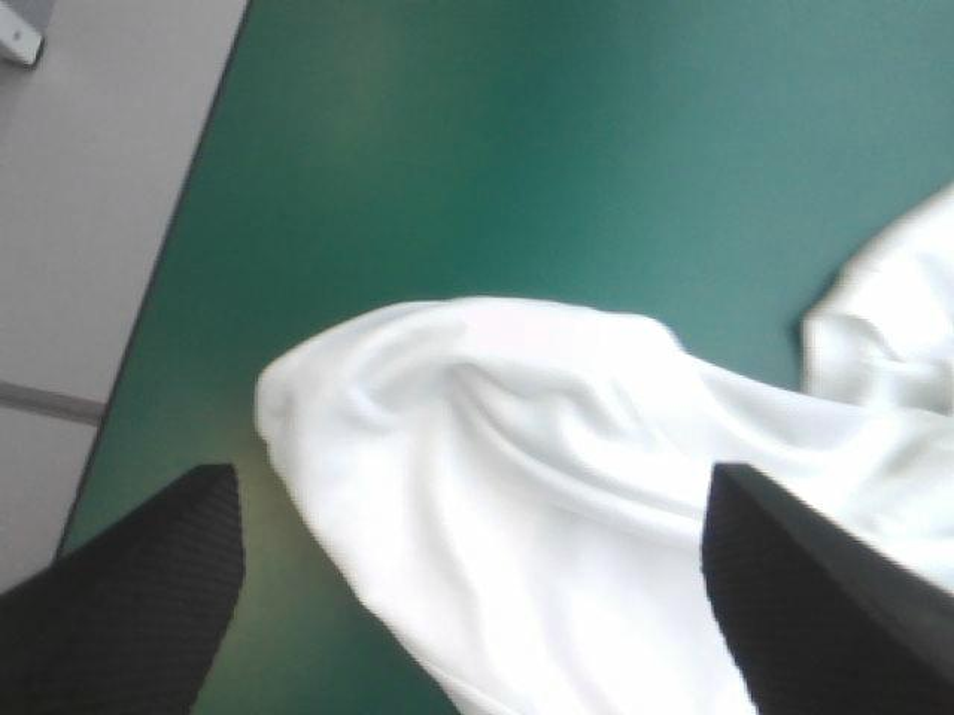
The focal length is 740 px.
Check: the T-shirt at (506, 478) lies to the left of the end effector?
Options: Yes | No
No
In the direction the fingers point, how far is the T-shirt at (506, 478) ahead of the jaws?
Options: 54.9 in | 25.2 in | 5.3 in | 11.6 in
5.3 in
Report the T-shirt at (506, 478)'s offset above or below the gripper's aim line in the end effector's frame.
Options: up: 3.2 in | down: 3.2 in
down: 3.2 in
